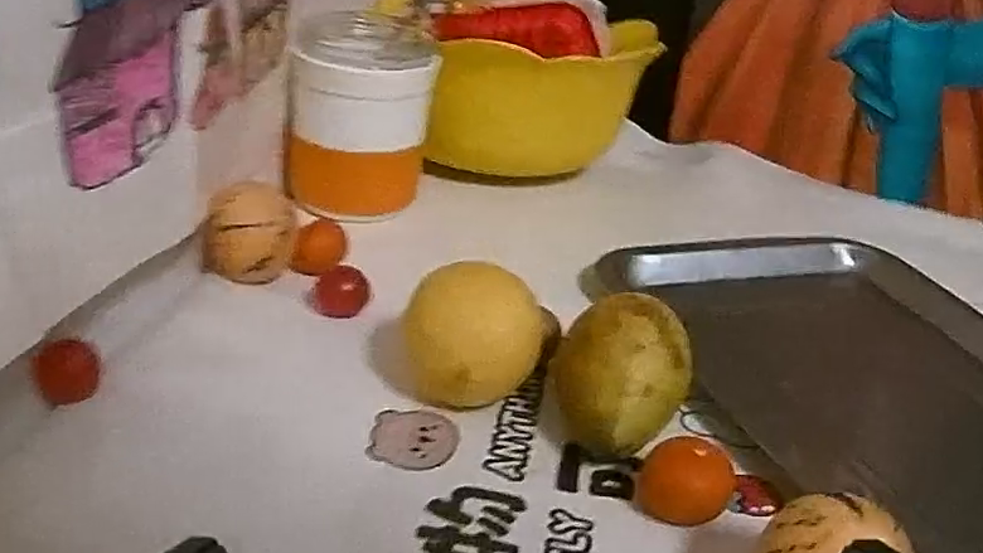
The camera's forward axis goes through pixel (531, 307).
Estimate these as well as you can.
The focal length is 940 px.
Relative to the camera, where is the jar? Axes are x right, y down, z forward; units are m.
(-0.096, -0.111, 0.504)
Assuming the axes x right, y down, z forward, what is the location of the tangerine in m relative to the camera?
(0.053, 0.055, 0.317)
